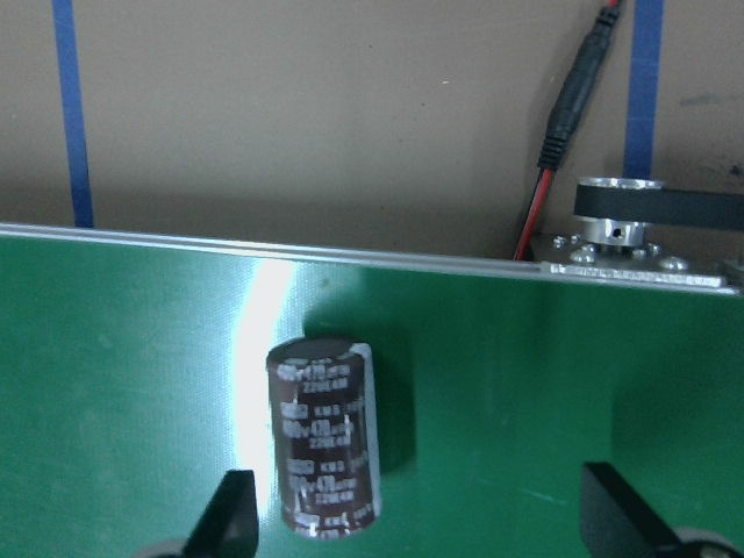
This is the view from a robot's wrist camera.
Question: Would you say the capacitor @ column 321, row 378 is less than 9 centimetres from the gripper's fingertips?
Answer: yes

